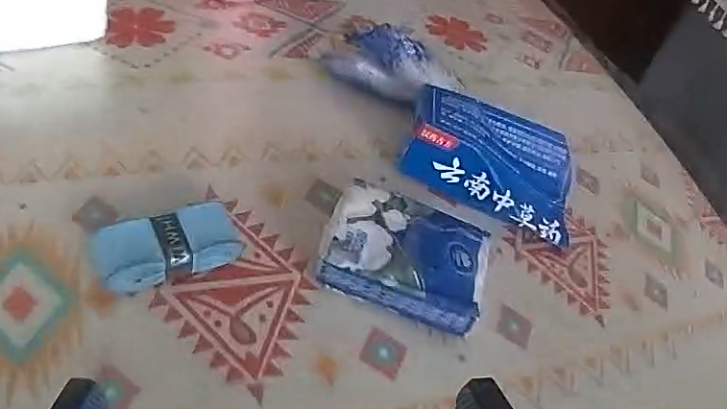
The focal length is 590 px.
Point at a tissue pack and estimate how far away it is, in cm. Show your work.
Pixel: (396, 253)
Edge pixels: (327, 227), (482, 285)
Span in the image = sqrt((482 - 327)^2 + (285 - 227)^2) = 165 px
True span ≈ 7.3 cm
Distance from the camera = focal length * true span / span in the image = 590 * 7.3 / 165 = 26.1 cm
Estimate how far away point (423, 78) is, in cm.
33.9
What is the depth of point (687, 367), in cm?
26.9
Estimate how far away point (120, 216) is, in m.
0.27
